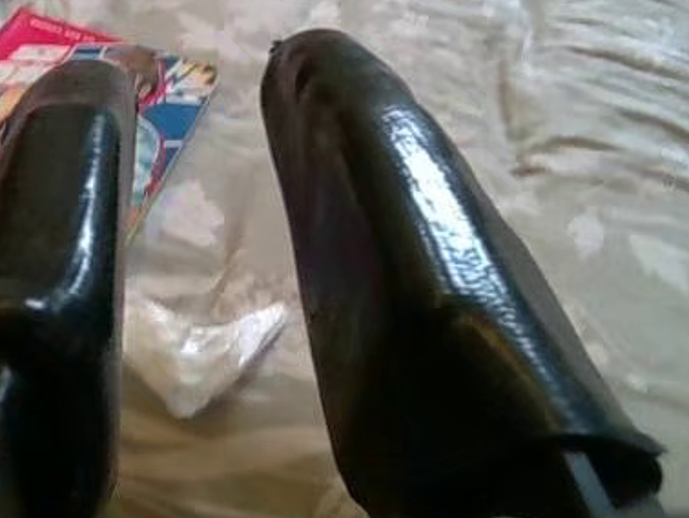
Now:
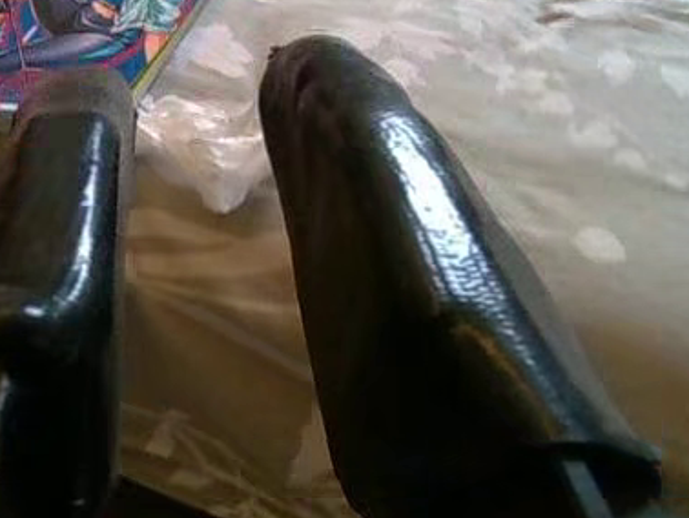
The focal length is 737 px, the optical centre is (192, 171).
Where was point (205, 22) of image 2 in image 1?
[177, 180]
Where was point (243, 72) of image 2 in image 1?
[213, 238]
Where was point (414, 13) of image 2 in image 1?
hidden
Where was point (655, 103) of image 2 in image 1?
[622, 282]
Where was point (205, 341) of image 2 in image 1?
out of view
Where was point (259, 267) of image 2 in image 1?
[220, 472]
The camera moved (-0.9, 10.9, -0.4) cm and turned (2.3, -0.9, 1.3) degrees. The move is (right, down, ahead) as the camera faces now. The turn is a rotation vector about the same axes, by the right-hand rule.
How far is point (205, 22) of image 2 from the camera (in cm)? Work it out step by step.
In image 1: (177, 180)
Lens distortion: small
With the camera's turn undone = (177, 180) rotated by (-2.3, 0.9, -1.3) degrees = (189, 210)
Shift in y = 210 - 22 = 188 px
Pixels from centre = 210 - 171 = 39 px
Depth = (focal length * move down - pixels from centre * move ahead) / shift = (737 * 10.9 - 39 * (-0.4)) / 188 = (8033.3 - (-15.6)) / 188 = 8048.9 / 188 = 42.8 cm
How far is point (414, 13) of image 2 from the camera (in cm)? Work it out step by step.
In image 1: hidden, so can't triangulate
Estimated depth ~ 44.5 cm
